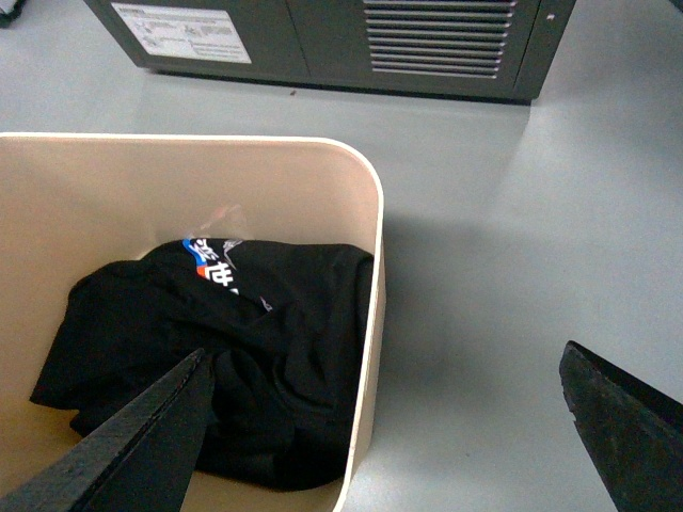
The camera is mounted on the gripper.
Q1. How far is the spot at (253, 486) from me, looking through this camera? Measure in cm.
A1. The spot at (253, 486) lies at roughly 36.1 centimetres from the camera.

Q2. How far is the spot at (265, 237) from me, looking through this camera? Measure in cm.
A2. The spot at (265, 237) lies at roughly 44.5 centimetres from the camera.

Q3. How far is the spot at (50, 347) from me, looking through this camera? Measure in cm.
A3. The spot at (50, 347) lies at roughly 44.6 centimetres from the camera.

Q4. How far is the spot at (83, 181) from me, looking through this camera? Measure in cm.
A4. The spot at (83, 181) lies at roughly 35.7 centimetres from the camera.

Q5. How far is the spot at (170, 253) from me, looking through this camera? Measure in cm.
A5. The spot at (170, 253) lies at roughly 48.2 centimetres from the camera.

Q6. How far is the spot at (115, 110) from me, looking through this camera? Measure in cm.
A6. The spot at (115, 110) lies at roughly 65.4 centimetres from the camera.

